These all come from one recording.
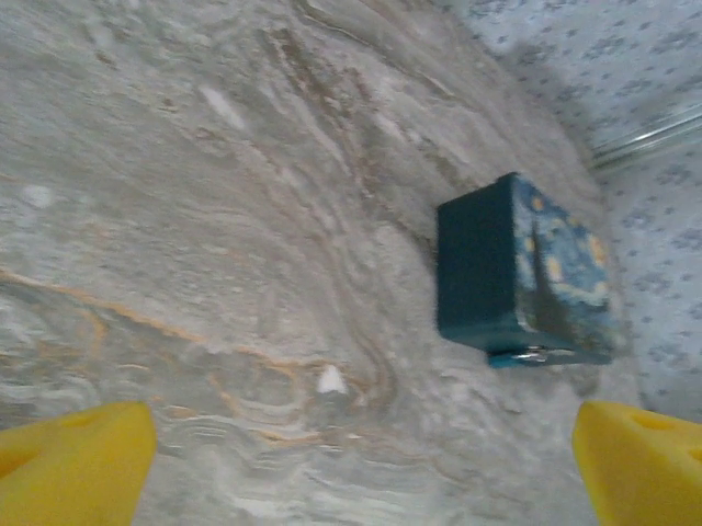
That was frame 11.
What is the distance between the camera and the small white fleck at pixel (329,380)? Roughly 26.6 centimeters
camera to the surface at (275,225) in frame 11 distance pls Roughly 26.6 centimeters
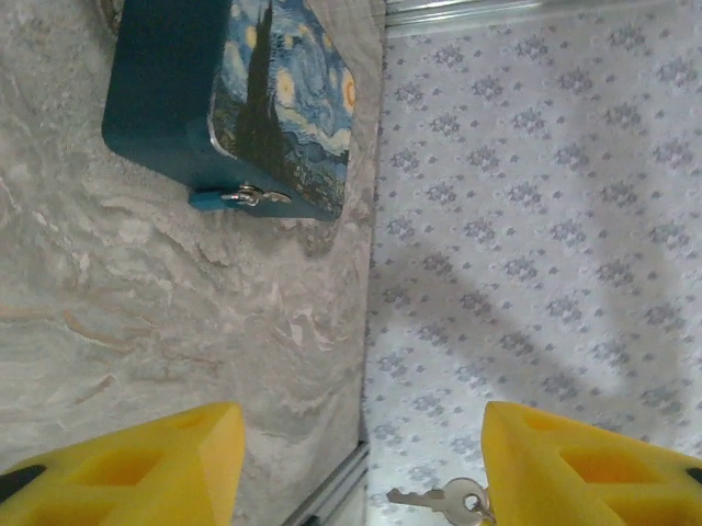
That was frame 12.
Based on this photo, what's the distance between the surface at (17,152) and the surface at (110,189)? Roughly 4.9 centimeters
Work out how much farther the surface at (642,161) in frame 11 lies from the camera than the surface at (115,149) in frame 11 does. Roughly 54.9 centimeters
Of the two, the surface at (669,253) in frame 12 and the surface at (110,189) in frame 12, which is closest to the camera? The surface at (110,189) in frame 12
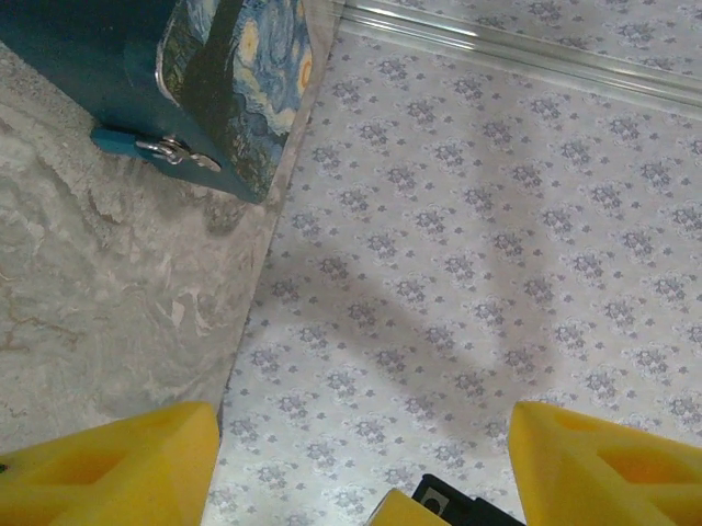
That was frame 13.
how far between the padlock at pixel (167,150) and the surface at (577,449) Roughly 24.4 centimeters
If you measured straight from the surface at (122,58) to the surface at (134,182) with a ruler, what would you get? Roughly 14.0 centimeters
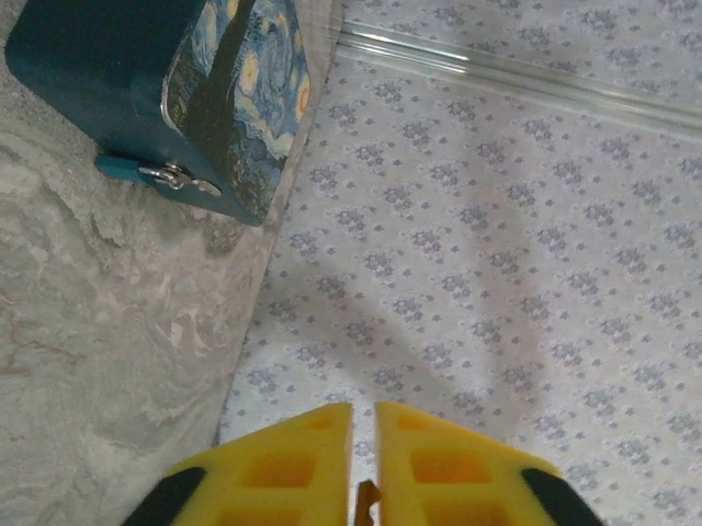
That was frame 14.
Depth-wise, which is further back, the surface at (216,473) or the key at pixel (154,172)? The key at pixel (154,172)
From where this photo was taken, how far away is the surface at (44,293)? Roughly 23.4 centimeters
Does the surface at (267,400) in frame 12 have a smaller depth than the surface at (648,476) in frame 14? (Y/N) Y
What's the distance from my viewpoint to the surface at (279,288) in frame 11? Roughly 25.7 centimeters
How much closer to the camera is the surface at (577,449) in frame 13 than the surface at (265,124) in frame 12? 17.8 centimeters
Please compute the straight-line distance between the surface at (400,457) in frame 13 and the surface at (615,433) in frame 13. Roughly 66.5 centimeters
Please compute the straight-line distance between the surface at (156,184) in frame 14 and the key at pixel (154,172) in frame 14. Roughly 4.6 centimeters
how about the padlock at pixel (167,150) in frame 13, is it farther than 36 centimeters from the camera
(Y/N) N
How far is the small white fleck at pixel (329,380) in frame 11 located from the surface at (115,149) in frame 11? Roughly 17.4 centimeters
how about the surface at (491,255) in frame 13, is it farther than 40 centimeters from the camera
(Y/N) Y
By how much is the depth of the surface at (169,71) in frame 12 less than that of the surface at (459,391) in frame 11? 13.3 centimeters
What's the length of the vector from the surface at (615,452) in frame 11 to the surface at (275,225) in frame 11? Roughly 21.9 centimeters
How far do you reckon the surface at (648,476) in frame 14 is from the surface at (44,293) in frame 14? Roughly 81.3 centimeters
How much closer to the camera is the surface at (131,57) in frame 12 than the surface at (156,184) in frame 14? 5.8 centimeters
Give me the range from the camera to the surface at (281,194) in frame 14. Roughly 61.6 centimeters
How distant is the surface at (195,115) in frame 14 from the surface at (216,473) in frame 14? Roughly 17.4 centimeters
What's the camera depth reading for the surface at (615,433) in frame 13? Roughly 7.4 centimeters
